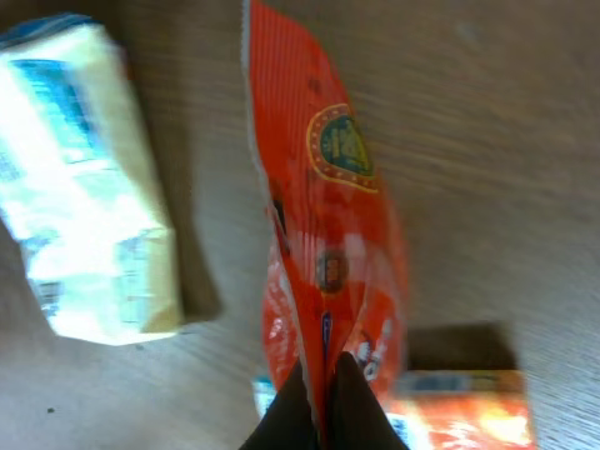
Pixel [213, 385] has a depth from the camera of 295 millimeters.
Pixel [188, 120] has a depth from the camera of 255 millimeters.
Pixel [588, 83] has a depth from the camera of 164 millimeters.
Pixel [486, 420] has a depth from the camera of 181 millimeters.
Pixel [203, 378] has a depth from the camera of 298 millimeters.
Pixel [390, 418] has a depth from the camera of 202 millimeters.
